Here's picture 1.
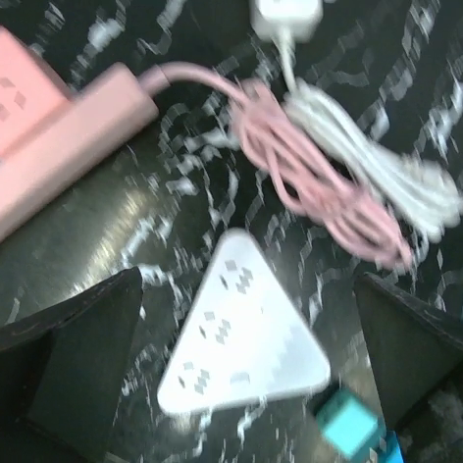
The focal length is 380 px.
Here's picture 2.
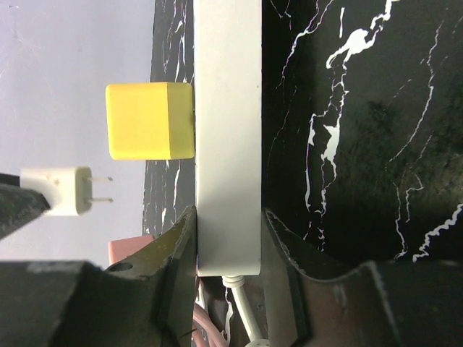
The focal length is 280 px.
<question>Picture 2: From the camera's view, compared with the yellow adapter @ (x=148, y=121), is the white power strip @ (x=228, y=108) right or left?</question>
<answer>right</answer>
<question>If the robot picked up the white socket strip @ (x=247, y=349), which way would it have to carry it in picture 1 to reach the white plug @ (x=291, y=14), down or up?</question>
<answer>up</answer>
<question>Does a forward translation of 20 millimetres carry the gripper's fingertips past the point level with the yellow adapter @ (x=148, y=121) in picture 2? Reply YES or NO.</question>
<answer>NO</answer>
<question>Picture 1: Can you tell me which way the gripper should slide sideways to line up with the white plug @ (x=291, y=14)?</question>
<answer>right</answer>
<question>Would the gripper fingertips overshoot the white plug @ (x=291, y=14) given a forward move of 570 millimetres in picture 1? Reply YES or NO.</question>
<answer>YES</answer>
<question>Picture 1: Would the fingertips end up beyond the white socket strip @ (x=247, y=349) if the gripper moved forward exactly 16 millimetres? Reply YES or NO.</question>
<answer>NO</answer>
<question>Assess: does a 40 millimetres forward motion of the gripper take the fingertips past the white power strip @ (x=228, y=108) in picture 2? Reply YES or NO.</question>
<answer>YES</answer>
